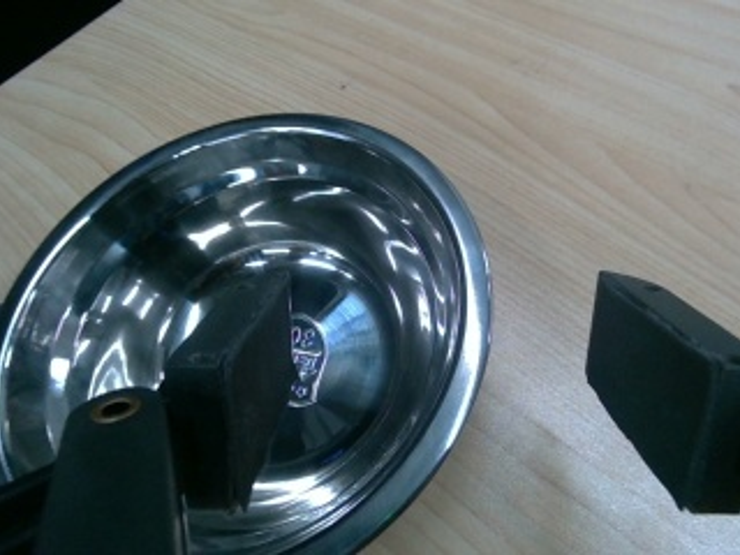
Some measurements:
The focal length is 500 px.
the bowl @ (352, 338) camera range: 167 millimetres
